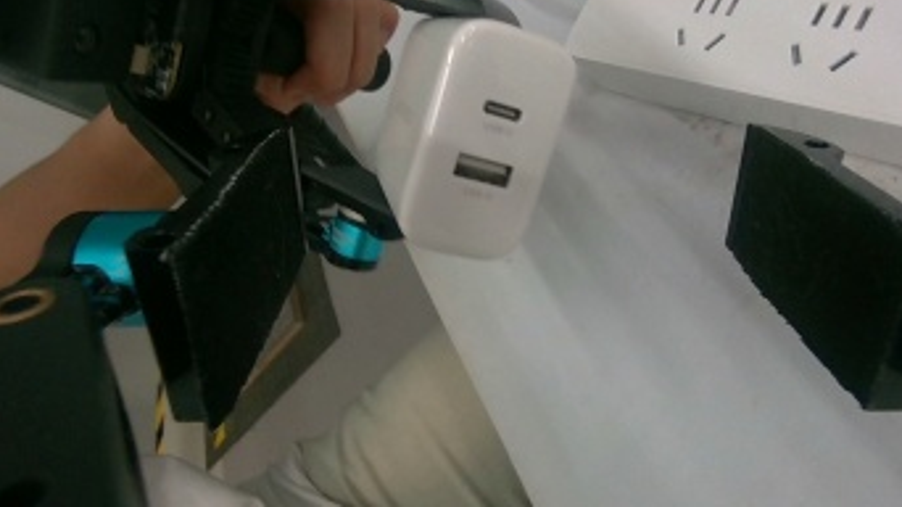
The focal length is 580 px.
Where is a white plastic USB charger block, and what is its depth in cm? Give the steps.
Position in the image: (481, 88)
Edge pixels: (432, 246), (502, 25)
Span in the image = √((502 - 432)² + (246 - 25)²) = 232 px
Physical span ≈ 4.7 cm
Distance from the camera = focal length · physical span / span in the image = 580 · 4.7 / 232 = 11.8 cm
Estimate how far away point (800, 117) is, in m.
0.18
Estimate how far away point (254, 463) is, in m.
1.50
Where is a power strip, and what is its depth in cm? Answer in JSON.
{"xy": [808, 6], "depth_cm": 18.0}
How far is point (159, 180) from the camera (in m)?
0.32
